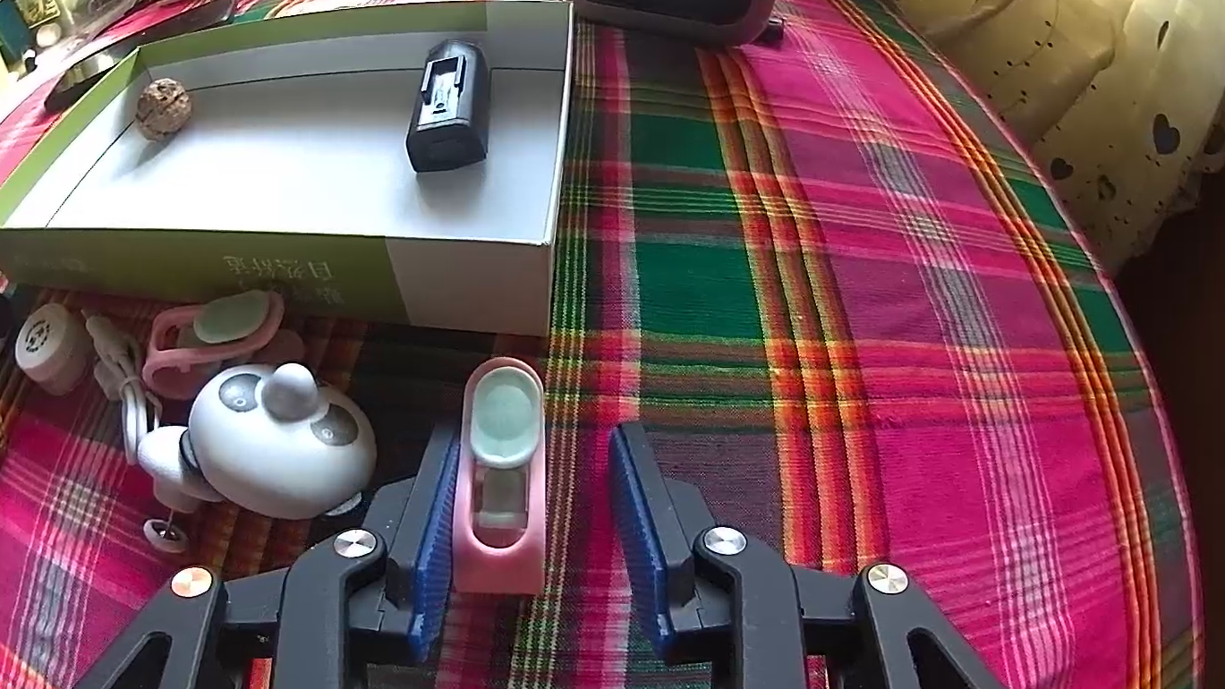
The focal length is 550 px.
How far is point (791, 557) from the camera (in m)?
0.109
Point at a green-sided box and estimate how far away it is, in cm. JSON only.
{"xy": [196, 262], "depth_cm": 13.3}
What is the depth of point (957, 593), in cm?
9.6
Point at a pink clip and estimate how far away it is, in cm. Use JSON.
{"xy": [213, 340], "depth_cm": 12.2}
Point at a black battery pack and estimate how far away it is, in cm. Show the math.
Pixel: (448, 117)
Opposite edges: (414, 107), (488, 107)
Size in the image = 488 - 414 = 74 px
Physical size ~ 2.6 cm
Depth = focal length * physical size / size in the image = 550 * 2.6 / 74 = 19.3 cm
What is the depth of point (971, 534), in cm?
10.5
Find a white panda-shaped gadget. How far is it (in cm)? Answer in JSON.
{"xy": [281, 442], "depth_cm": 10.6}
